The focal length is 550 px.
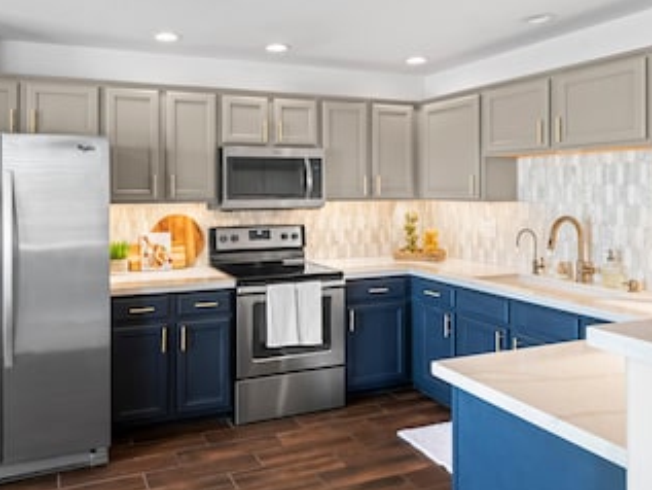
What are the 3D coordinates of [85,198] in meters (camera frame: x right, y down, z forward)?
(-1.31, -0.25, 2.82)

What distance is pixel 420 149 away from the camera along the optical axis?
15.2 ft

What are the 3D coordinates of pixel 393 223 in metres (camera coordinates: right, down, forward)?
(0.55, -0.21, 4.96)

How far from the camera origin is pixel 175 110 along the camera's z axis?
3.64m

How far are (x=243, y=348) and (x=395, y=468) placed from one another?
44.6 inches

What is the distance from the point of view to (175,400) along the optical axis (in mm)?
3499

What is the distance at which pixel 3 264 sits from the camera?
262 centimetres

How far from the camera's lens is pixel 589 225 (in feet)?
12.5

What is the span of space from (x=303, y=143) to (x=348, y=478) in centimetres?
227

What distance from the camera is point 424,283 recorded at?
13.8ft

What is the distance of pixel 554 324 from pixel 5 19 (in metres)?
3.53

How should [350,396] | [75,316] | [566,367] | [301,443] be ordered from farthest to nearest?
[350,396]
[301,443]
[75,316]
[566,367]

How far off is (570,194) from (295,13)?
2210mm

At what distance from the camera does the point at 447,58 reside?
166 inches

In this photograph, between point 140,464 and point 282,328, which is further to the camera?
point 282,328

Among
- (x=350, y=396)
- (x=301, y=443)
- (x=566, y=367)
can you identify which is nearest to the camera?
(x=566, y=367)

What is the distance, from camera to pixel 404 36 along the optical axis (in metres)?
3.56

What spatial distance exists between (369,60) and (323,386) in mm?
2417

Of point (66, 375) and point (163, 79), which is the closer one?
point (66, 375)

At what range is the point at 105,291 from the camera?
293 cm

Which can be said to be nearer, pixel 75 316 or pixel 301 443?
pixel 75 316

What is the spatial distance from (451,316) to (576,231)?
97cm

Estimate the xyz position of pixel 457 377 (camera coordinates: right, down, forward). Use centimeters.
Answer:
(38, 39, 178)
